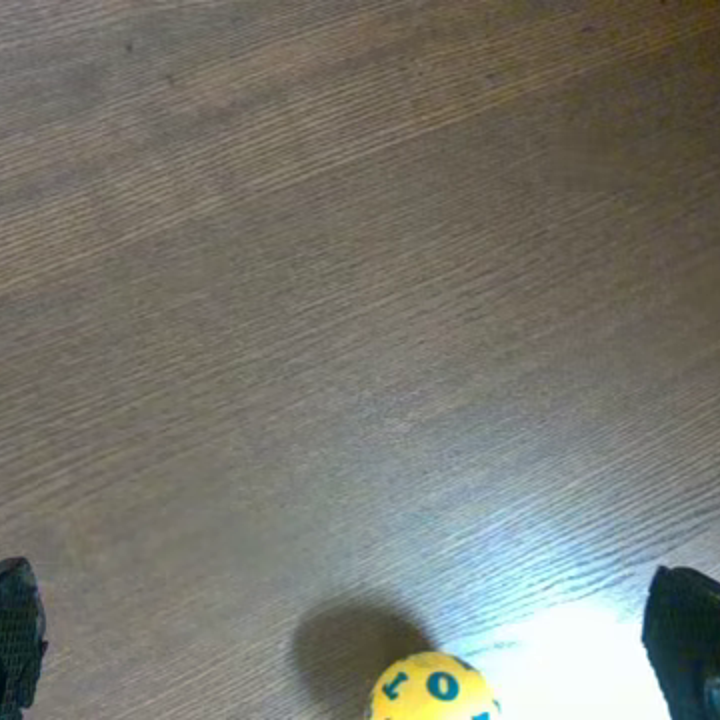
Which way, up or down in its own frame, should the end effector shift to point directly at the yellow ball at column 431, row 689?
Down
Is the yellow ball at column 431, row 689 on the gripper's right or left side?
Right
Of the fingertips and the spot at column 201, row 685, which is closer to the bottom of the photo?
The spot at column 201, row 685
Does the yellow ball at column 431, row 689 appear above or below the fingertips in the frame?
Below
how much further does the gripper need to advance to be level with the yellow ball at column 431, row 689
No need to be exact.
About 13 cm
